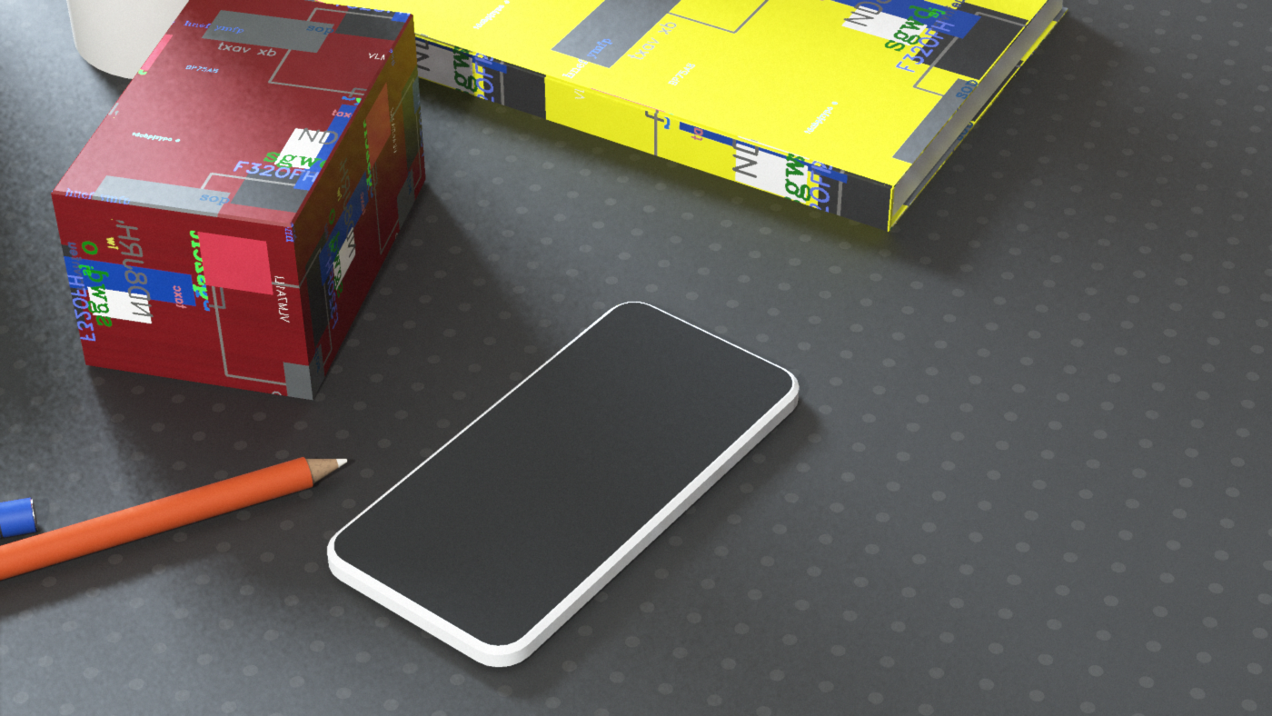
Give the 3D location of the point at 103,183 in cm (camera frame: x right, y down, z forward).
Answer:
(-16.3, -5.3, 71.4)

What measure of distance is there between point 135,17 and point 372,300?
16.7 cm

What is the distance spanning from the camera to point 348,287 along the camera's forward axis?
762 millimetres

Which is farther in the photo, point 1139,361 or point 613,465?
point 1139,361

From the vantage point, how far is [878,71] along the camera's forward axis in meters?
0.85

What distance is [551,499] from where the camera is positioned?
0.70 meters

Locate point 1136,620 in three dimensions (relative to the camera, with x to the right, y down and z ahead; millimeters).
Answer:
(144, 75, 670)

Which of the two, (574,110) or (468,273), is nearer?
(468,273)

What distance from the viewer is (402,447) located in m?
0.73

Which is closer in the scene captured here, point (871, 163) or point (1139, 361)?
point (1139, 361)

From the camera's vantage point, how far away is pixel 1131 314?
776 millimetres

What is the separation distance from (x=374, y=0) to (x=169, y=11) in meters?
0.08

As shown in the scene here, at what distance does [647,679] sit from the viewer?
25.70 inches

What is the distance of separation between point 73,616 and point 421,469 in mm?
111

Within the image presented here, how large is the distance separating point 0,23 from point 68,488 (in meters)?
0.28

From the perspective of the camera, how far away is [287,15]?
0.79 m

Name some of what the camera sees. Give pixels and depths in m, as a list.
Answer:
- box (244, 193): 0.710 m

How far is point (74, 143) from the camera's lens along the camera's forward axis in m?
0.85
